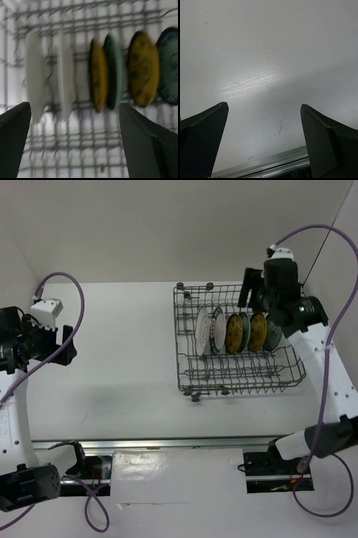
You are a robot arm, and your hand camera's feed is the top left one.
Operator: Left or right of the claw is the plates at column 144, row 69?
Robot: right
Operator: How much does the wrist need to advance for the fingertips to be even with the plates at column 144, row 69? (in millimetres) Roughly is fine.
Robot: roughly 180 millimeters
